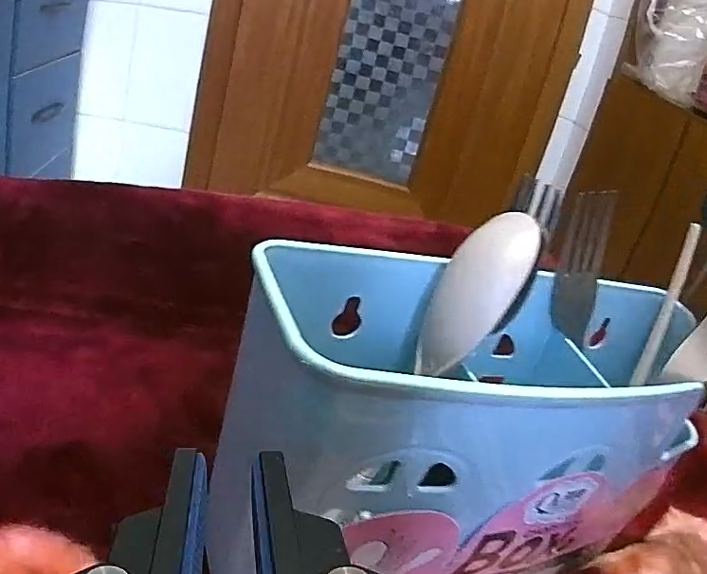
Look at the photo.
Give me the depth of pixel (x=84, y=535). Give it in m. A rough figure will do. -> 0.19 m
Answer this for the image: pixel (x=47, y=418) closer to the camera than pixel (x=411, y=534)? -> No
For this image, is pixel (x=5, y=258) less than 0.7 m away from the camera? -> Yes
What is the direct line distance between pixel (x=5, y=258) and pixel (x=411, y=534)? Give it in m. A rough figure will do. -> 0.27 m
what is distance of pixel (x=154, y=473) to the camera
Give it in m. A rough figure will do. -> 0.21 m
